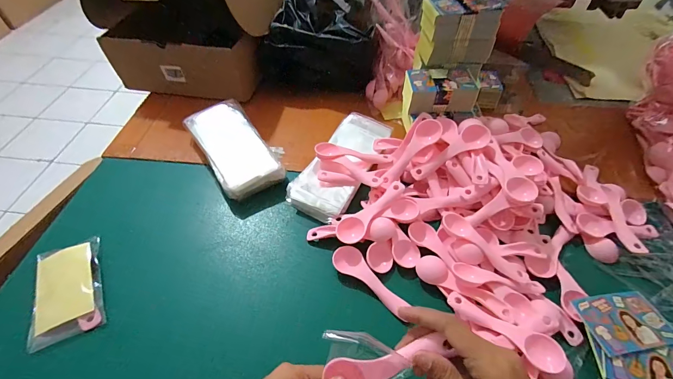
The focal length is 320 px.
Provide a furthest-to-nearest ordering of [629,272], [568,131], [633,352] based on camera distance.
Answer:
[568,131] > [629,272] > [633,352]

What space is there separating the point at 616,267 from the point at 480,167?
21.1 cm

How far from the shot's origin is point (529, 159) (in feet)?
1.39

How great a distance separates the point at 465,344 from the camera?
8.63 inches

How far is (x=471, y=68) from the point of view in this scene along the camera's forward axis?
0.49m

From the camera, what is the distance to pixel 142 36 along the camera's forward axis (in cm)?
53.8

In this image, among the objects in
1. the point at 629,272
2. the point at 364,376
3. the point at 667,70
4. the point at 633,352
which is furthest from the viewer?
the point at 667,70

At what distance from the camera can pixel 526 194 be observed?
1.284ft

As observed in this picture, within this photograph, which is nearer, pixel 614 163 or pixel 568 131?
pixel 614 163

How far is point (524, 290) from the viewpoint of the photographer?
0.38 meters

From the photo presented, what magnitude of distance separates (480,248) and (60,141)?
2.03 metres

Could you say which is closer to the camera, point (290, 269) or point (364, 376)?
point (364, 376)

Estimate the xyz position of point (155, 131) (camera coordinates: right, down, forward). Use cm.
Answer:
(-31.2, -10.0, 55.7)

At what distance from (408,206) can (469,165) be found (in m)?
0.10

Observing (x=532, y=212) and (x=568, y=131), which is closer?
(x=532, y=212)

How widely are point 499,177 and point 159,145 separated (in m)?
0.52

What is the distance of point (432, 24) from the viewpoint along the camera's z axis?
44.8 centimetres

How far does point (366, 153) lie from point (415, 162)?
0.245 ft

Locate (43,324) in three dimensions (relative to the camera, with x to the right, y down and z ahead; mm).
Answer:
(-314, 145, 347)

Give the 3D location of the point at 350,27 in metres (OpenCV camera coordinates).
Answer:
(0.024, -0.272, 0.544)

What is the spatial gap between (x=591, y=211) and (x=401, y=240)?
0.26 m

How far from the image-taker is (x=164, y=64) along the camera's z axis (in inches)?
22.20

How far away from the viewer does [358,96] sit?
0.60 m
